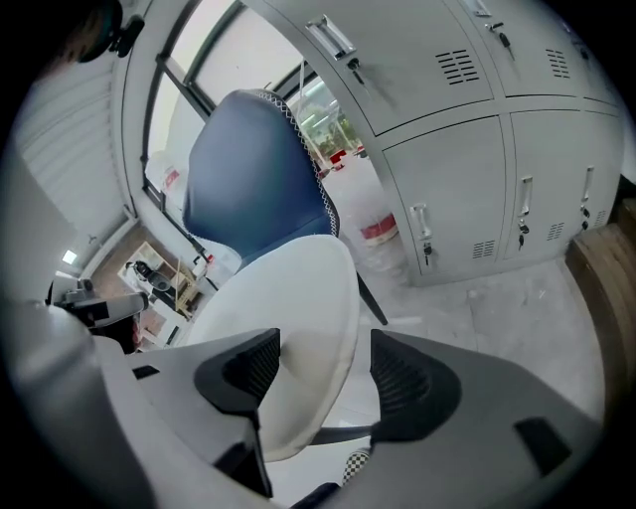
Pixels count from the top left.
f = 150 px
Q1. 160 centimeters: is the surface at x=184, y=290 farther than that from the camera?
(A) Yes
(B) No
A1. A

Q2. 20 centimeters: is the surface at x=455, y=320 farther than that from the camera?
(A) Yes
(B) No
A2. A

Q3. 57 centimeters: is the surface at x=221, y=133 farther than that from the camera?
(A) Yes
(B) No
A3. B

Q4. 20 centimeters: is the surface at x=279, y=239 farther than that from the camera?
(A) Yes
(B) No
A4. A

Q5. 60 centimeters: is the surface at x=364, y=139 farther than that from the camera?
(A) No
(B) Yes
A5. A

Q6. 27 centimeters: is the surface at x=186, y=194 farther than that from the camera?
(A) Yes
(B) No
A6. A

